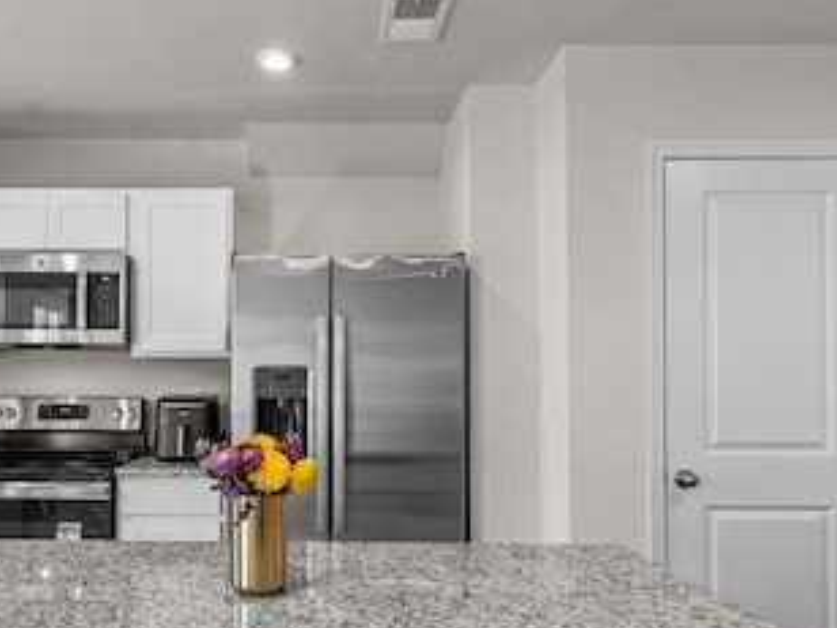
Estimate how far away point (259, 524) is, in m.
1.571
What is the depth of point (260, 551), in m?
1.588
